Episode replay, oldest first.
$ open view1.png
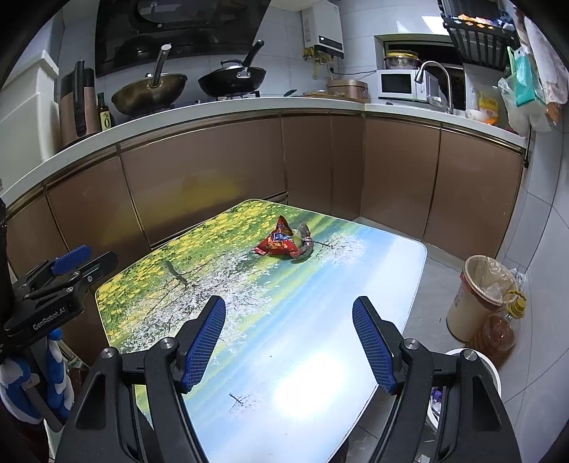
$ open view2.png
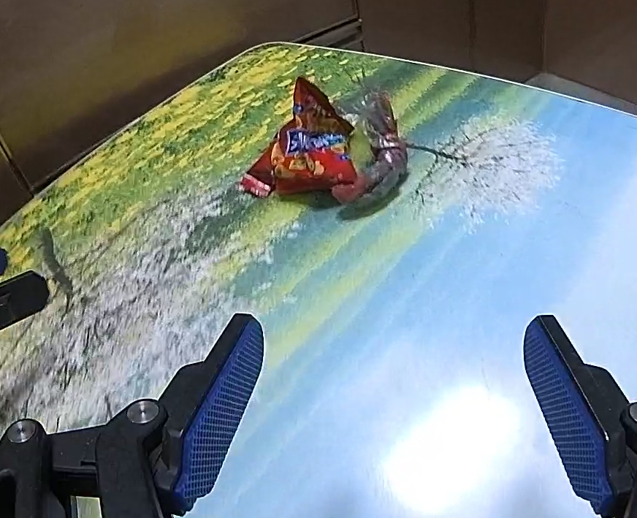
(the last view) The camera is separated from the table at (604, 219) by 23.7 cm.
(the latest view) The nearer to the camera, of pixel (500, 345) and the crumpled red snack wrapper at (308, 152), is pixel (500, 345).
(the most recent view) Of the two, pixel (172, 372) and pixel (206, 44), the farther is pixel (206, 44).
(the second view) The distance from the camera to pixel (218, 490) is 19.5 cm.
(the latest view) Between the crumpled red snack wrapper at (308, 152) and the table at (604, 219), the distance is 19.7 cm.
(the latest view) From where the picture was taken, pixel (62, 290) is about 32.1 cm away.
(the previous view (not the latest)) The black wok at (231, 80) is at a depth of 71.3 cm.
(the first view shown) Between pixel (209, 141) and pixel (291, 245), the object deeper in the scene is pixel (209, 141).
